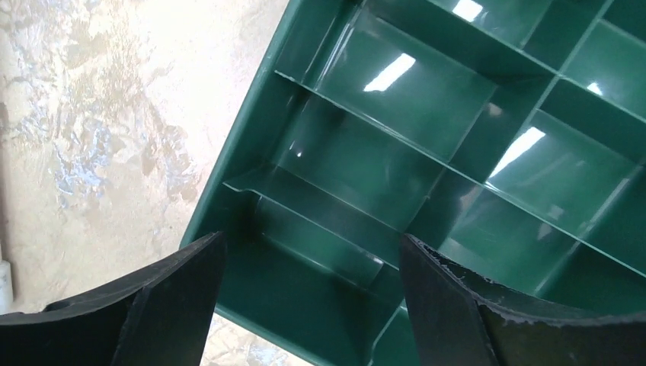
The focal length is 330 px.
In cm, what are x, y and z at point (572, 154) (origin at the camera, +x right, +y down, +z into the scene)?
(16.2, -2.0, 21.5)

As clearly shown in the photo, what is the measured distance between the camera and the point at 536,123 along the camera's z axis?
21.2cm

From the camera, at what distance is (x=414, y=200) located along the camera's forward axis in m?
0.234

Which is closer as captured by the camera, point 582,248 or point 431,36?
point 431,36

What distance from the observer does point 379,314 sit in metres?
0.222

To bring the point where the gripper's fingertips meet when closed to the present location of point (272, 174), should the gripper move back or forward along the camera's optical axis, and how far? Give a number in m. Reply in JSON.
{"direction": "forward", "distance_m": 0.068}

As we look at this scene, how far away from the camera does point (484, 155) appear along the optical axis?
0.188 metres

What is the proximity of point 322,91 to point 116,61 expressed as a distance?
0.150 m

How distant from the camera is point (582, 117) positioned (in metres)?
0.190

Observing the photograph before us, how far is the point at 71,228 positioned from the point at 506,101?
13.21 inches

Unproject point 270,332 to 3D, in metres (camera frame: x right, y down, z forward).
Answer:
(-0.030, 0.080, 0.177)

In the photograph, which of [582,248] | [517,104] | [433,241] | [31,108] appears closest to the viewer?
[517,104]

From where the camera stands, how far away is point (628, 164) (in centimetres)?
21.3

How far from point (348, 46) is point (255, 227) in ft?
0.474

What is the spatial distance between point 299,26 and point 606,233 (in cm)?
23.3

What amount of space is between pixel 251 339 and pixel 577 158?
0.279 metres

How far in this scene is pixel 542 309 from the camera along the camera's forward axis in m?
0.067

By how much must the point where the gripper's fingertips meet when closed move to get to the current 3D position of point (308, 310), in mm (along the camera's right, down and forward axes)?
(-4, 54, 57)

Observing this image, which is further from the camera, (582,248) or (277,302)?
(582,248)

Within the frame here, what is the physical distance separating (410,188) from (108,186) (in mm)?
231

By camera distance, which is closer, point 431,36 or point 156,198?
point 431,36

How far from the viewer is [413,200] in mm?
234

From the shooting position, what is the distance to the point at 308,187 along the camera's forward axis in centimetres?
22.9

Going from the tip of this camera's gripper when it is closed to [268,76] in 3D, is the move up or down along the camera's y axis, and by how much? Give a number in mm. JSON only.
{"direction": "up", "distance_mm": 73}

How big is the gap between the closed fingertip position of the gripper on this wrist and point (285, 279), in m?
0.086

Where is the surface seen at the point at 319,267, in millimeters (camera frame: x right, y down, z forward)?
(-6, 63, 251)

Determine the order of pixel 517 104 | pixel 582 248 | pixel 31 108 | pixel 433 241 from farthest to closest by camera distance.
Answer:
pixel 31 108, pixel 582 248, pixel 433 241, pixel 517 104
